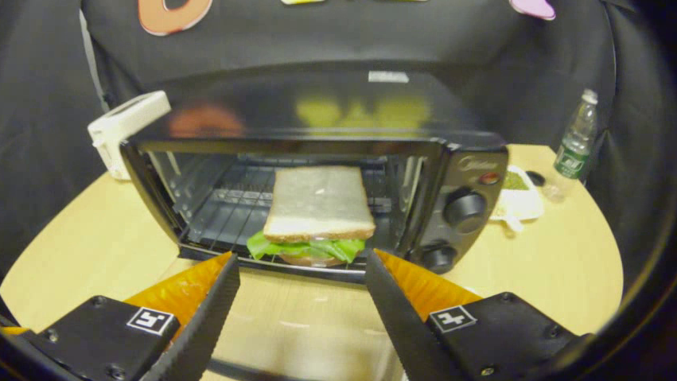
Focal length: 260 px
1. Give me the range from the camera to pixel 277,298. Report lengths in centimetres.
Roughly 27.4 centimetres
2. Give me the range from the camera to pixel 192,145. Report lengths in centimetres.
Roughly 19.1 centimetres
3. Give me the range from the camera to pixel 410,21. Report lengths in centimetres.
Roughly 45.6 centimetres
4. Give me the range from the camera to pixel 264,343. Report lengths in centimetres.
Roughly 22.4 centimetres
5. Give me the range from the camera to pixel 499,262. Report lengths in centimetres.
Roughly 29.1 centimetres
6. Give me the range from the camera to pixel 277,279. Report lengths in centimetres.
Roughly 29.6 centimetres
